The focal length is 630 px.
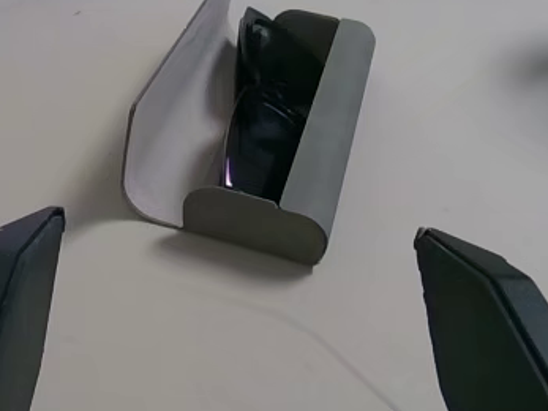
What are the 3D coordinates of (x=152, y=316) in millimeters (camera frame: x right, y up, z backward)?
(-45, -42, -227)

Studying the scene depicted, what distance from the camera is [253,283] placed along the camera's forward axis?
0.806 feet

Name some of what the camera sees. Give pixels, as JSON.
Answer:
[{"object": "open glasses case", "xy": [288, 144]}]

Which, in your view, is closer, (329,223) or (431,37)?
(329,223)

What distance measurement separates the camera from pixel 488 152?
328 mm

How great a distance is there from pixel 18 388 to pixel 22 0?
1.106ft

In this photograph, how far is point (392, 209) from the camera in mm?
288

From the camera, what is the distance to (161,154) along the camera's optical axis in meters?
0.28

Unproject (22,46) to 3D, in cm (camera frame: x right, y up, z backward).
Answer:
(-14.1, 8.9, -33.3)

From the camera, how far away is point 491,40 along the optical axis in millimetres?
407

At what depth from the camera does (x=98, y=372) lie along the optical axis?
8.18 inches

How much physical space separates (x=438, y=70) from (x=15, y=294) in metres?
0.33

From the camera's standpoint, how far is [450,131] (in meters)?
0.34

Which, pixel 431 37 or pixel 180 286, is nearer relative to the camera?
pixel 180 286

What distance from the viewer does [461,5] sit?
437 millimetres

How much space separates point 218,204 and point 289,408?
7.8 cm

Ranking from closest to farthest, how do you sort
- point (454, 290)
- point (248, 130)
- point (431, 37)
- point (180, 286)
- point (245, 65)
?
point (454, 290) < point (180, 286) < point (248, 130) < point (245, 65) < point (431, 37)
